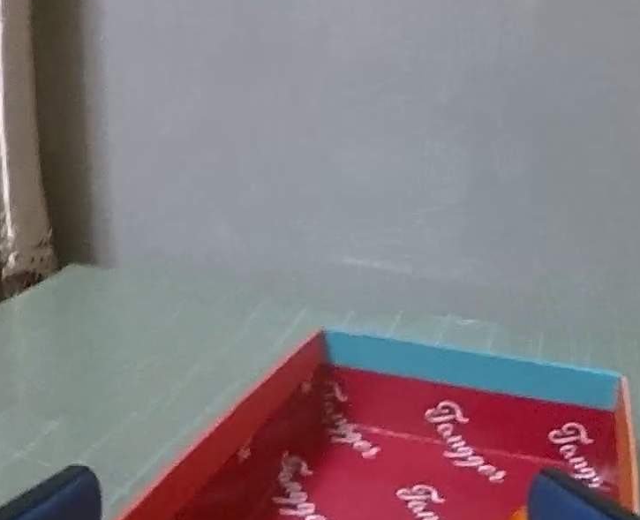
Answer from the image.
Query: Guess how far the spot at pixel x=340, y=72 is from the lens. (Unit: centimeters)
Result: 55.8 cm from the camera.
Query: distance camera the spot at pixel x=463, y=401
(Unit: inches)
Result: 13.2 in from the camera.
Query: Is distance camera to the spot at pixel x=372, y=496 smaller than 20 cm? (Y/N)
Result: N
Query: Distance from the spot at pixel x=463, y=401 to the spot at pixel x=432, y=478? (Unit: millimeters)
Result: I get 46 mm.
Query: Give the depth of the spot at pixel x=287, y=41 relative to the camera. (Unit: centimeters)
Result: 56.8 cm from the camera.
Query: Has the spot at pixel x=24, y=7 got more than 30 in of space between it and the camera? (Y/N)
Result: N
